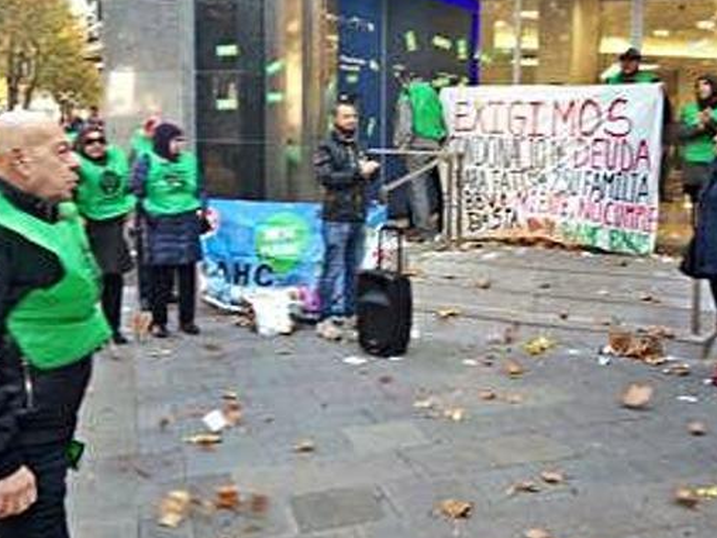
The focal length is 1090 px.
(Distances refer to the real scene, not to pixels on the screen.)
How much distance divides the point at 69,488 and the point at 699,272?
3765 mm

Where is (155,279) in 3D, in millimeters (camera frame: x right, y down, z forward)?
(-1579, 81, 8662)

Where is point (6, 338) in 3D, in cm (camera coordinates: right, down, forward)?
(-86, 17, 275)

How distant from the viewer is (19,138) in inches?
111

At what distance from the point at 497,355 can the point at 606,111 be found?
12.0 feet

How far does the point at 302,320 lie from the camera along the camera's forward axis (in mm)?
8918

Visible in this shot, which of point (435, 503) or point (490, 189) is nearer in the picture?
point (435, 503)

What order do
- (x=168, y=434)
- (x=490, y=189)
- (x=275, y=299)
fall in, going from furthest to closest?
(x=490, y=189) → (x=275, y=299) → (x=168, y=434)

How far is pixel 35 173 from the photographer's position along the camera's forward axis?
2816 mm

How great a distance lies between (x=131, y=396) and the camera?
6.88 meters

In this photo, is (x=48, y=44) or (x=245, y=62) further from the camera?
(x=48, y=44)

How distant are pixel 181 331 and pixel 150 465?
340 centimetres

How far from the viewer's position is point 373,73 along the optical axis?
1470 centimetres

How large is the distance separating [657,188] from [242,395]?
4.96 m

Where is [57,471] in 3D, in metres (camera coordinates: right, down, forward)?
(-0.78, 0.53, 2.92)

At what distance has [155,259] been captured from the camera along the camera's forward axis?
852 cm

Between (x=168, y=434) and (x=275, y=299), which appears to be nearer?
(x=168, y=434)

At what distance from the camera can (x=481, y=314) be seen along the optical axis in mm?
8733

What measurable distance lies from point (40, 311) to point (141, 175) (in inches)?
230

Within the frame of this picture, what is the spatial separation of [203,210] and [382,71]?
6592 mm

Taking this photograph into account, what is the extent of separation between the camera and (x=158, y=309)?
8.69m

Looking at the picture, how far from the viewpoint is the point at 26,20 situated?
38.3 m

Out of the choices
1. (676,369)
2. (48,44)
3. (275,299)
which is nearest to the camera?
(676,369)
